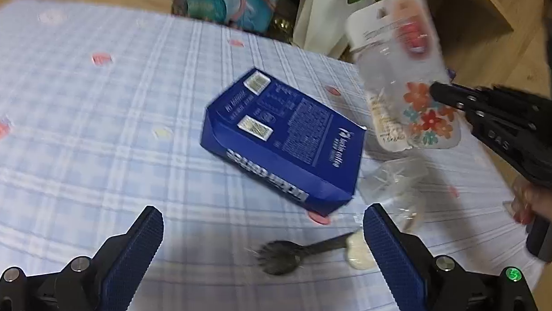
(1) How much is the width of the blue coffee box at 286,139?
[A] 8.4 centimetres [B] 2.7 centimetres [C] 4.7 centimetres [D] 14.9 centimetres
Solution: D
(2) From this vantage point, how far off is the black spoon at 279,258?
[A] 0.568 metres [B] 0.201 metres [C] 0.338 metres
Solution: B
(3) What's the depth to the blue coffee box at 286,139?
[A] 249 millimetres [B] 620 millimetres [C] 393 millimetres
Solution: A
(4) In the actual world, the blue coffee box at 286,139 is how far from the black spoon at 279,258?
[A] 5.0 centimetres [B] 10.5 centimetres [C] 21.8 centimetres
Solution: B
